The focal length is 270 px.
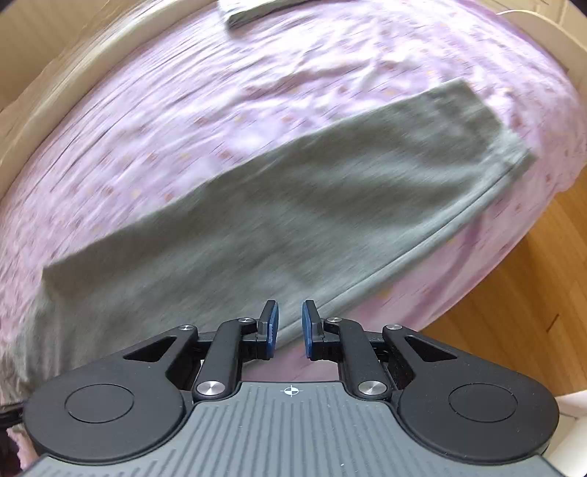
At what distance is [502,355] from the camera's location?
605 mm

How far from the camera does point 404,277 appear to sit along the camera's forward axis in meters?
0.212

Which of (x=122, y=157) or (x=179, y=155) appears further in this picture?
(x=122, y=157)

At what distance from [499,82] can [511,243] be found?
0.226m

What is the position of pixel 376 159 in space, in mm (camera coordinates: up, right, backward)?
(81, 81, -242)

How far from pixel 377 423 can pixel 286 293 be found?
0.610 feet

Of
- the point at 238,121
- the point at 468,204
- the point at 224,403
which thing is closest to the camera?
the point at 224,403

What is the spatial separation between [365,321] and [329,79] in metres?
0.290

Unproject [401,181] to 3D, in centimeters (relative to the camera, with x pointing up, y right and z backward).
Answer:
(5.8, 10.1, -23.0)

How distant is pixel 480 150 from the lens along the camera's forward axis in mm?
213

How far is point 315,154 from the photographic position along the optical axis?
0.255 metres

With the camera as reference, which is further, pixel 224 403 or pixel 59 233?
pixel 59 233

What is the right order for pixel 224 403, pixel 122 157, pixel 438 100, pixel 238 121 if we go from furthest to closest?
1. pixel 122 157
2. pixel 238 121
3. pixel 438 100
4. pixel 224 403

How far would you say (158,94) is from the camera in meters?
0.388

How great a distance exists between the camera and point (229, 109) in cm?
32.0

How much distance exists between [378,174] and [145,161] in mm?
300

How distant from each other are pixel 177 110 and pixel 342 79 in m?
0.243

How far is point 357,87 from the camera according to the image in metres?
0.289

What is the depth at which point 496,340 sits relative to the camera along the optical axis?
24.67 inches

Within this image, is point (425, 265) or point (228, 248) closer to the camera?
point (425, 265)

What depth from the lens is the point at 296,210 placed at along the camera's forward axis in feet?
0.815

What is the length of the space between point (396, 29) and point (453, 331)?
770 mm

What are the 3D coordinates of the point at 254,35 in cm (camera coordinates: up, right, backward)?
(38.6, -6.7, -39.1)
